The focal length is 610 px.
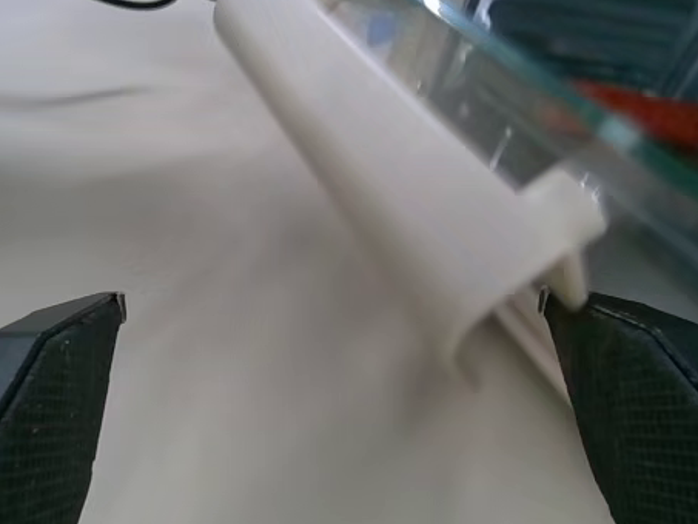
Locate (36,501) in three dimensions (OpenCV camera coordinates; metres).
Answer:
(-0.035, 0.027, 0.065)

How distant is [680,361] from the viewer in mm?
71

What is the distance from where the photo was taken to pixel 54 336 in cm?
7.4

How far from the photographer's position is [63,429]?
73 mm

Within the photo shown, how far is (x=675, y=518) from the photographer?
70mm

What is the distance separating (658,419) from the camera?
0.072 m

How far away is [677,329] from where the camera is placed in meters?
0.076

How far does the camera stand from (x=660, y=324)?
0.077m

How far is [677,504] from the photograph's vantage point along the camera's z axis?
2.75 inches

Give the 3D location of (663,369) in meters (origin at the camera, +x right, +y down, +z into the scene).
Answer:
(0.036, 0.012, 0.072)

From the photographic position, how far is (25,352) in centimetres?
6.9

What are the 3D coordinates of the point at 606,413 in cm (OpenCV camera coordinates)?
(3.4, 2.0, 8.3)
